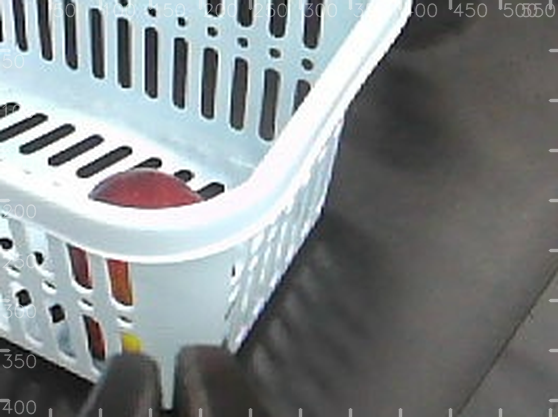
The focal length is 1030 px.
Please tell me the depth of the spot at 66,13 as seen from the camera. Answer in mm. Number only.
528
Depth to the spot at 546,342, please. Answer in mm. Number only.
386
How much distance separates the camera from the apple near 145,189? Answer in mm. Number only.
410
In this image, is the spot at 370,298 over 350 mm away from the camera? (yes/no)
yes
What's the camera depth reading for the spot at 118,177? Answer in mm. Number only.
418
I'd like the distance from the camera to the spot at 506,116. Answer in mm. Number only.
563
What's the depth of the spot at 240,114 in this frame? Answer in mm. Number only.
531
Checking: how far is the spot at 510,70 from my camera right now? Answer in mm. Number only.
587
